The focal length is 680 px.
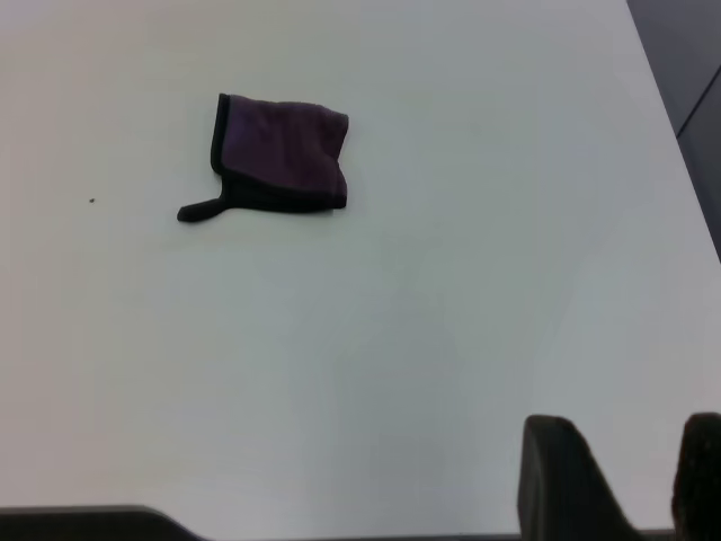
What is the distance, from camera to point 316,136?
592 millimetres

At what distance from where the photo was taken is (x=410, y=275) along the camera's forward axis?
54.4 centimetres

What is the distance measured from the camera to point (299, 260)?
21.42 inches

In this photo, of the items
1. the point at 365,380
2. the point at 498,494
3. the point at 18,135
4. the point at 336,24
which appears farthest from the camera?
the point at 336,24

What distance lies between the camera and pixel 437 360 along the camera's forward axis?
0.509m

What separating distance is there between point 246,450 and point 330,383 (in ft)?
0.245

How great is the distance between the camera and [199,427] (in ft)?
1.551

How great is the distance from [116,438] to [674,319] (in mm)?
423

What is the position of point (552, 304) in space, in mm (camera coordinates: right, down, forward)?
(155, 22, 539)

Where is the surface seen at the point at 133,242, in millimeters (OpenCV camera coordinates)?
(-174, -26, 543)

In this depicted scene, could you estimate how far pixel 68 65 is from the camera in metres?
0.633

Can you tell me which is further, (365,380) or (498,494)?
(365,380)

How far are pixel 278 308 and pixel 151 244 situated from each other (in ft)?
0.380

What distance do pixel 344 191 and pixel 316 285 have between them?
0.087 m

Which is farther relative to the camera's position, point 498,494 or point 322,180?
point 322,180

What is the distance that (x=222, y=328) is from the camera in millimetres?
511

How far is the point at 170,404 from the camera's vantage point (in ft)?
1.574

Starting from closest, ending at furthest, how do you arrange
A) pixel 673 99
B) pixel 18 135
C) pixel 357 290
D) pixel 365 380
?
pixel 365 380 → pixel 357 290 → pixel 18 135 → pixel 673 99

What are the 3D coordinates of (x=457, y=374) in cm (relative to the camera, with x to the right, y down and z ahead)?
(7.6, 7.2, 50.4)

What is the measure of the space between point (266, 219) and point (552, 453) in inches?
18.62

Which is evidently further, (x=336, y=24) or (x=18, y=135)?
(x=336, y=24)

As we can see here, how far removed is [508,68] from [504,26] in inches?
2.31

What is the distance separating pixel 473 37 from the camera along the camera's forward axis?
2.252 feet
